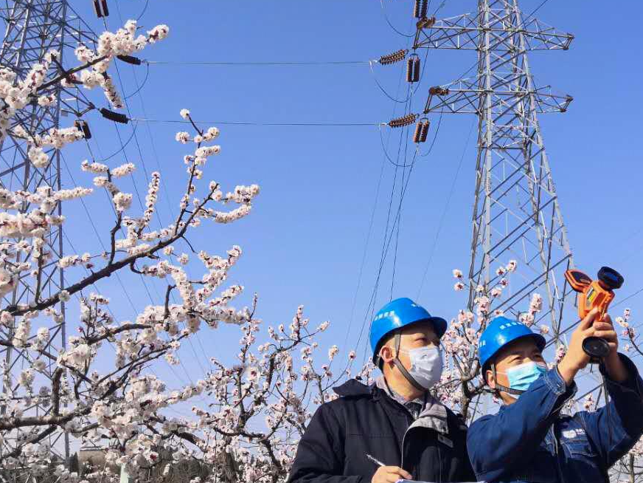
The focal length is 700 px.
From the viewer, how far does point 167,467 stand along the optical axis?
7787mm

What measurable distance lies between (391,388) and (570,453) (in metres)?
0.64

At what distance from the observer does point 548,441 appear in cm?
226

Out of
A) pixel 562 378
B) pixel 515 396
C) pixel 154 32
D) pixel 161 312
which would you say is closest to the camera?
pixel 562 378

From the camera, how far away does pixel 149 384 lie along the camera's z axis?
5.07 metres

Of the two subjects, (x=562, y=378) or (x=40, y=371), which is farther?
(x=40, y=371)

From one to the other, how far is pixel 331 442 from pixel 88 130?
10038 mm

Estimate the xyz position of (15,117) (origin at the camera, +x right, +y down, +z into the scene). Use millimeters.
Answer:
(-1514, -623, 3624)

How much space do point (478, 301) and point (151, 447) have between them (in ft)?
11.7

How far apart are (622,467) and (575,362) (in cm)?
672

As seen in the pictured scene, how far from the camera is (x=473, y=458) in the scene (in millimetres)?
2264

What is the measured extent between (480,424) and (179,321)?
268 cm

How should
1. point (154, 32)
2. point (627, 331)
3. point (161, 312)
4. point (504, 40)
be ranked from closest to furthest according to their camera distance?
1. point (154, 32)
2. point (161, 312)
3. point (627, 331)
4. point (504, 40)

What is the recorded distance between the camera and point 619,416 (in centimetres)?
216

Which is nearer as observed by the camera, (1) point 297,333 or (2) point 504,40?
(1) point 297,333

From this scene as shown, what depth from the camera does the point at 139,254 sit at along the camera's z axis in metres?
3.53

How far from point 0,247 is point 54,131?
2.45 feet

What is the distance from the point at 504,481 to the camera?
224cm

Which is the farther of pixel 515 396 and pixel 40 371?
pixel 40 371

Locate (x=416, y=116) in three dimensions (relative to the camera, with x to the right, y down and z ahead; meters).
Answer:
(1.74, -2.27, 12.44)

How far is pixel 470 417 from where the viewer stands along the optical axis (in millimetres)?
6995

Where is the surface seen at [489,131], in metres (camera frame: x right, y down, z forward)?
(2.50, -1.64, 10.12)

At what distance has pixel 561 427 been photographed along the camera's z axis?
2.31 metres
